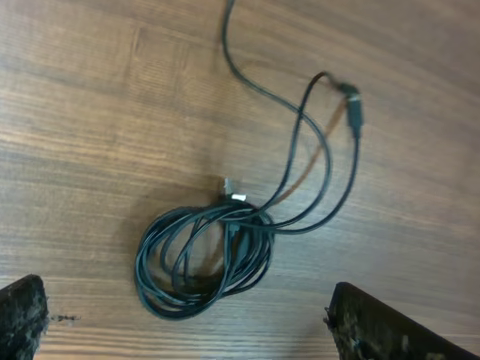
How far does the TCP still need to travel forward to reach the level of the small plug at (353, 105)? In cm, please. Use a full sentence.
For the fingertips to be even with the small plug at (353, 105), the arm must advance 21.2cm.
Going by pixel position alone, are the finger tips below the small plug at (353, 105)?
Yes.
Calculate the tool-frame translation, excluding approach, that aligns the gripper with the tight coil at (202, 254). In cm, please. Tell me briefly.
Go 0.8cm to the right and 9.8cm down.
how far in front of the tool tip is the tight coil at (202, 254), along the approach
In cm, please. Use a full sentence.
The fingertips would draw even with the tight coil at (202, 254) after a forward move of 14.0cm.
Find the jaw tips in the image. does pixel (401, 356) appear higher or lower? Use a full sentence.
Pixel (401, 356) is lower in the image.
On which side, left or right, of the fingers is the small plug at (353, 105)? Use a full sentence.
With respect to the fingers, the small plug at (353, 105) is located on the right.
